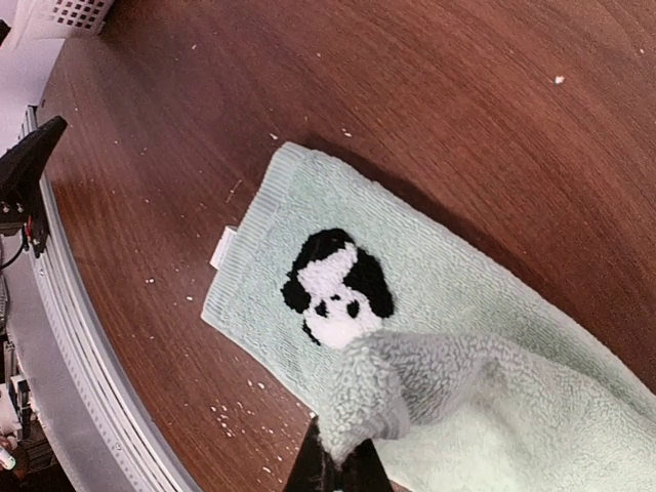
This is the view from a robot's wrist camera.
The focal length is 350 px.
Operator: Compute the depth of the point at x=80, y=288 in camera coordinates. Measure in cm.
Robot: 33.3 cm
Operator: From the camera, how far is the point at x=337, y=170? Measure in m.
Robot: 0.167 m
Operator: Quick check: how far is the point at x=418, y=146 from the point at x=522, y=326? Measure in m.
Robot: 0.098 m
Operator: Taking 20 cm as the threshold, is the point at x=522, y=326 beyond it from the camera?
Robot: No
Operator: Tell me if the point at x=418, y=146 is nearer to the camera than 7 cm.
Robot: No
